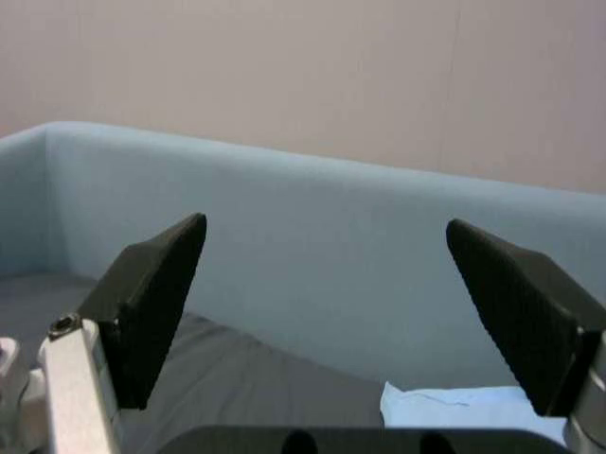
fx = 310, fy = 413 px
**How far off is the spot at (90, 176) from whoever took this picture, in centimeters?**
55.6 cm

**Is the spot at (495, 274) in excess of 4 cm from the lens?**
Yes

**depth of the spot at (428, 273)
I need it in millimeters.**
399 mm

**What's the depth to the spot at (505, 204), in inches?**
14.3 in

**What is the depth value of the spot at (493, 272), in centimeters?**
9.9 cm

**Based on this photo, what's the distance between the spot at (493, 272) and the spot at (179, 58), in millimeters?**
636 mm

